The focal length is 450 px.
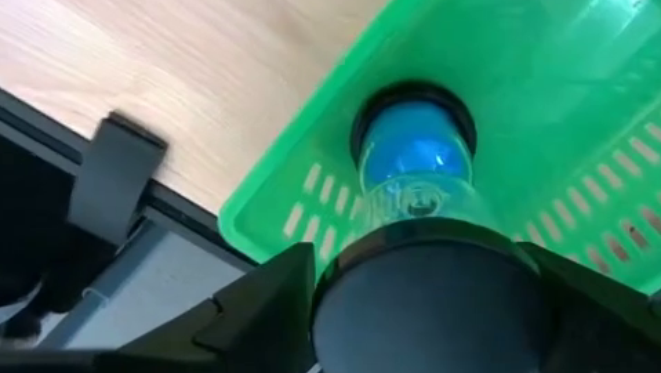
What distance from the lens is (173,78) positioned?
0.175m

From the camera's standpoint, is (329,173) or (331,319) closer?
(331,319)

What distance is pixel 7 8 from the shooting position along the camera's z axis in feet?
0.556

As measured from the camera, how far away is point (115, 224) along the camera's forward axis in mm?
203

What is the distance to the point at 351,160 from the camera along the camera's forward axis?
0.178 metres

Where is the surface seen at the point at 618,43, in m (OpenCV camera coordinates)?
(0.101, -0.050, 0.147)

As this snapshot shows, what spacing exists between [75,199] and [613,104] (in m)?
0.219

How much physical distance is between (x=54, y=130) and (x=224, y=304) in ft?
0.516

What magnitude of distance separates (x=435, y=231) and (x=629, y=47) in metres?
0.124

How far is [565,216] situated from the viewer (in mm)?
173

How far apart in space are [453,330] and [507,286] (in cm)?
1.3

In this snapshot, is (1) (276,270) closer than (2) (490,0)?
Yes

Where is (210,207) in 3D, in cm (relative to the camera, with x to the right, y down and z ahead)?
(-5.2, 0.9, 20.2)

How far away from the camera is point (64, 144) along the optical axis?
198 mm

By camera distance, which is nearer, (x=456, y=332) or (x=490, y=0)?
(x=456, y=332)

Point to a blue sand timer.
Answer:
(411,173)

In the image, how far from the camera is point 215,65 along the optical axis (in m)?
0.170

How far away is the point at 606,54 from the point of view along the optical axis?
0.149 metres
